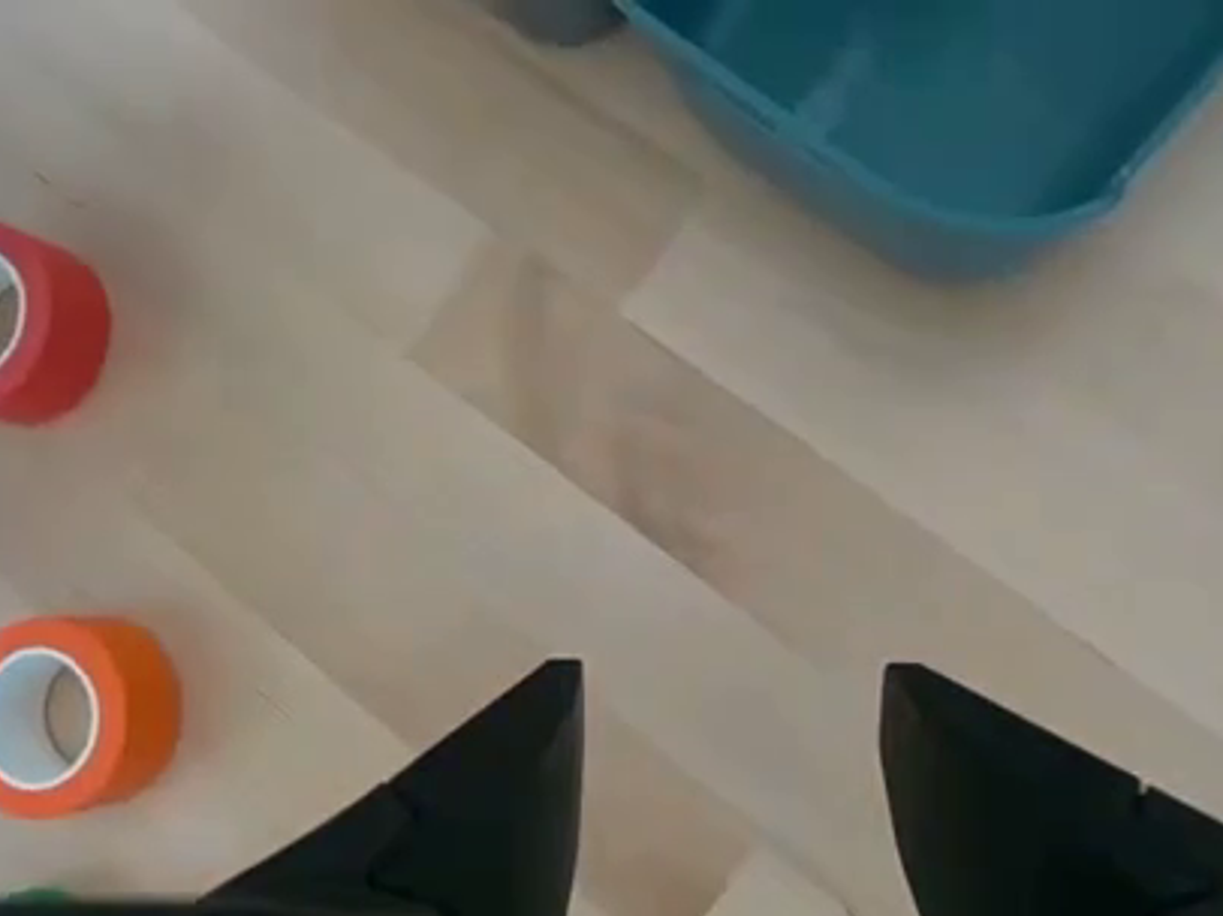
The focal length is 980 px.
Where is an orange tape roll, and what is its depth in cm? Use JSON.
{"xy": [100, 652], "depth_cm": 29.3}
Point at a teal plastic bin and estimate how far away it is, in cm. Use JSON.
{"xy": [959, 122], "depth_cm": 26.8}
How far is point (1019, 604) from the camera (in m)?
0.261
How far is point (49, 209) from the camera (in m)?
0.333
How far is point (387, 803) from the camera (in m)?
0.072
